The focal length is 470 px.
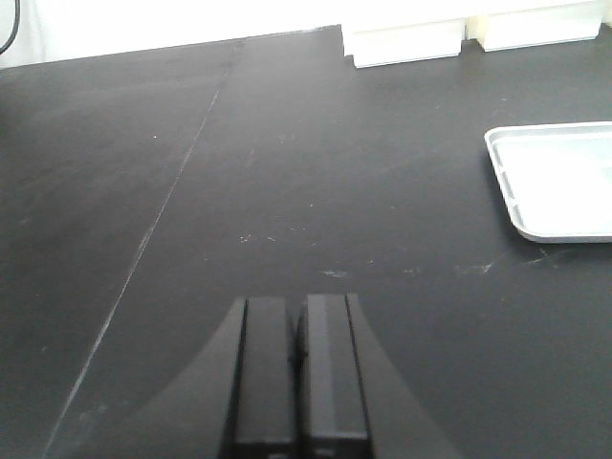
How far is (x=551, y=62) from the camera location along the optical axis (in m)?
0.525

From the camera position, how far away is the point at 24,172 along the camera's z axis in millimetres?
505

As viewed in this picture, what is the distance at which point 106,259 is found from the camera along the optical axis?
0.360 m

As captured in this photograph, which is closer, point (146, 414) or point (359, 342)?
point (146, 414)

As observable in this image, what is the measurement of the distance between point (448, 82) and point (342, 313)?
0.482m

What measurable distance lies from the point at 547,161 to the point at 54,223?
0.409 m

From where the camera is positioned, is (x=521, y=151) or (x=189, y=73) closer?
(x=521, y=151)

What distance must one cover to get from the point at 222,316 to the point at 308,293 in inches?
2.19

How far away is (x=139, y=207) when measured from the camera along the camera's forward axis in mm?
412

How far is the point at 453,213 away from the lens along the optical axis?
339 millimetres

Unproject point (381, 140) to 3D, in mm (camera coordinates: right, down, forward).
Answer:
(80, -65, 443)

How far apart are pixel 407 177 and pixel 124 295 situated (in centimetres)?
23.4

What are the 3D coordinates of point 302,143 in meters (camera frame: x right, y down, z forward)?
(0.007, -0.064, 0.463)

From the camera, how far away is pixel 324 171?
16.31 inches

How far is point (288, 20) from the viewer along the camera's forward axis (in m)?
0.775

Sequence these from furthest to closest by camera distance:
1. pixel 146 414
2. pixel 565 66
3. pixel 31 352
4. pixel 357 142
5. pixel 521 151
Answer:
pixel 565 66 → pixel 357 142 → pixel 521 151 → pixel 31 352 → pixel 146 414

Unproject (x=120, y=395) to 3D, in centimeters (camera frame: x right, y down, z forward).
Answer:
(-9.6, 10.1, 25.9)

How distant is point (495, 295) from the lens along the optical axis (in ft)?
0.900

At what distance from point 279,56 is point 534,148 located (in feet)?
1.380

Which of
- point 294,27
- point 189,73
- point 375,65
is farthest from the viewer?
point 294,27

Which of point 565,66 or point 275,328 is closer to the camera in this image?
point 275,328

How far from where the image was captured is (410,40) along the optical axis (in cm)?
56.8

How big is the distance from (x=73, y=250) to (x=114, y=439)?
0.345 m
